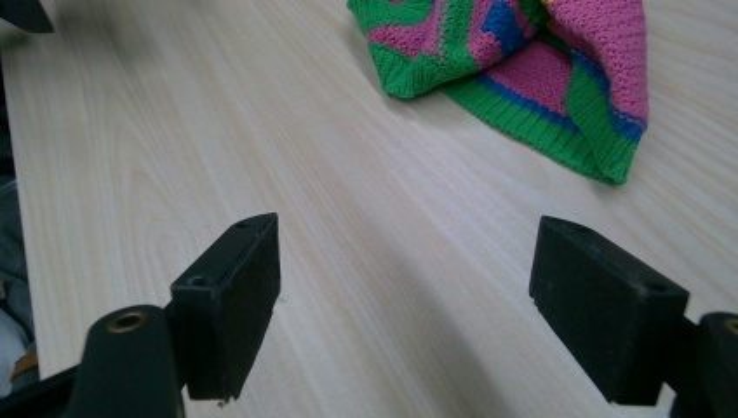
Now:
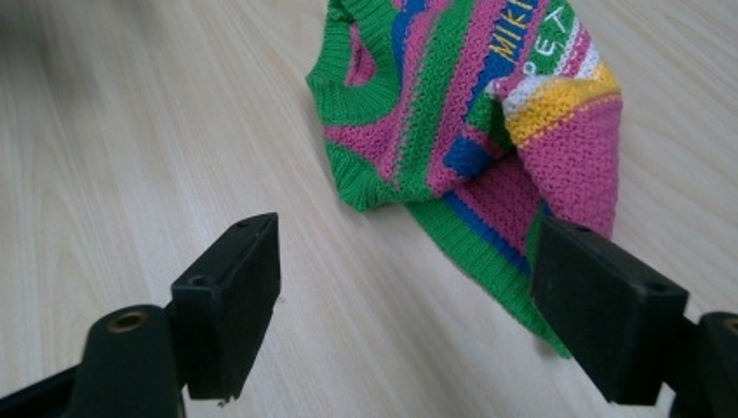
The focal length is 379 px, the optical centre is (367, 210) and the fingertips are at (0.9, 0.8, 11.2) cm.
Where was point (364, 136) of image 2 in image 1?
[405, 34]
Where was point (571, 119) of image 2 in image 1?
out of view
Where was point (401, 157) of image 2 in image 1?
[443, 32]
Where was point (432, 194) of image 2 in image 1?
[474, 61]
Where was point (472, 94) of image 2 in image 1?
out of view
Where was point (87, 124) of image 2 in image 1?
[151, 75]
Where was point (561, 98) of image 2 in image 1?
out of view
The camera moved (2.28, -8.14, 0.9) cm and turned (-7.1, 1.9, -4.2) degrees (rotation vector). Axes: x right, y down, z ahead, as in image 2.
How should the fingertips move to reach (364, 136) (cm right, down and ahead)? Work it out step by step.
In image 1: (405, 34)
Lens distortion: small
With the camera's turn undone = (405, 34) rotated by (7.1, -1.9, 4.2) degrees = (410, -23)
Parallax in y = -23 - 136 = -159 px
Pixels from centre = -23 - 210 = -233 px
Depth = (focal length * move down - pixels from centre * move ahead) / parallax = (379 * (-8.14) - (-233) * 0.9) / (-159) = (-3085.06 - (-209.7)) / (-159) = -2875.36 / (-159) = 18.1 cm
Right of the camera = (x - centre x) * depth / focal length = (364 - 367) * 18.1 / 379 = -0.1 cm
Down from the camera = (y - centre y) * depth / focal length = (136 - 210) * 18.1 / 379 = -3.5 cm
From the fingertips = (right, down, depth) - fingertips = (-0.1, -3.5, 18.1) - (0.9, 0.8, 11.2) = (-1.0, -4.3, 6.9) cm
Would closing now pinch that exact spot? no
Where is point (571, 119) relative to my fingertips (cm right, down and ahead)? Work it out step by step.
In image 1: out of view, so can't triangulate
Estimated depth ~ 13.9 cm
Right of the camera = (x - centre x) * depth / focal length = (571 - 367) * 13.9 / 379 = 7.5 cm
Down from the camera = (y - centre y) * depth / focal length = (119 - 210) * 13.9 / 379 = -3.3 cm
From the fingertips = (right, down, depth) - fingertips = (7.5, -3.3, 13.9) - (0.9, 0.8, 11.2) = (6.6, -4.1, 2.7) cm
Would closing now pinch that exact spot? no
